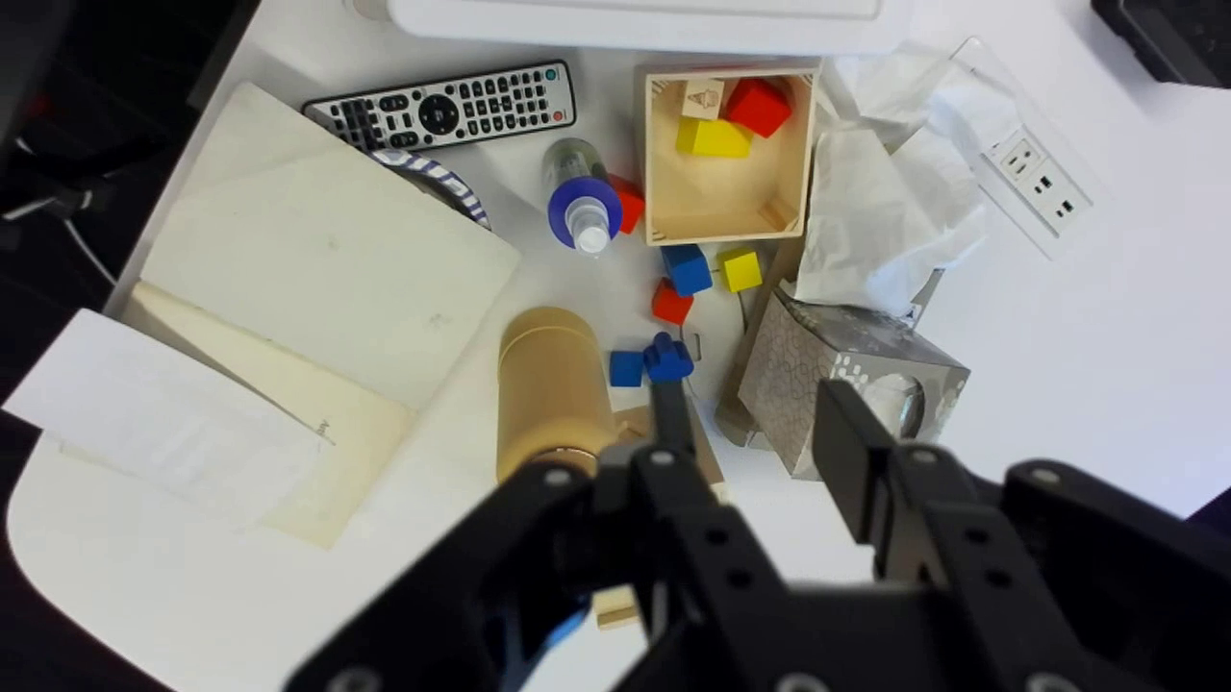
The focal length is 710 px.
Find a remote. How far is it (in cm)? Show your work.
Position in the image: (481, 107)
Endpoints: (331, 131), (573, 91)
Size in the image = √((573 - 331)² + (131 - 91)²) = 245 px
Actual size ≈ 18.8 cm
Depth = focal length × actual size / size in the image = 710 × 18.8 / 245 = 54.5 cm
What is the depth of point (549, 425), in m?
0.490
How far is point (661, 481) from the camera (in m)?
0.120
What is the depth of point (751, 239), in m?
0.586
